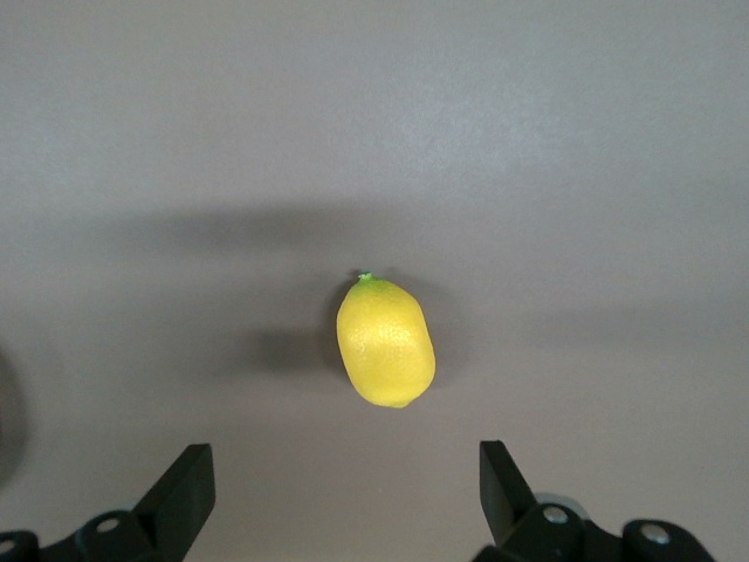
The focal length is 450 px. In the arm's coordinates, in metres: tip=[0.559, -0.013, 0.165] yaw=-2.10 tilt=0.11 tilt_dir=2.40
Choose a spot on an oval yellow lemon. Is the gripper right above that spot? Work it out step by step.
Oval yellow lemon: pixel (385, 340)
Where the gripper would land: (361, 338)
Error right in the picture ~ 0.015 m
Error up in the picture ~ 0.000 m
Picture right, in the arm's axes = (cos(yaw), sin(yaw)) = (cos(-2.10), sin(-2.10)) = (-0.505, -0.863)
Picture up, in the arm's axes = (-sin(yaw), cos(yaw)) = (0.863, -0.505)
Move = error right * picture right + error up * picture up = 0.015 * (-0.505, -0.863) + 0.000 * (0.863, -0.505) = (-0.008, -0.013) m
New position = tip + move = (0.559, -0.013) + (-0.008, -0.013) = (0.551, -0.026) m
Distance to move = sqrt((-0.008)**2 + (-0.013)**2) = 0.015 m
Lined up (within 0.02 m)? 0.015 < 0.02, so yes
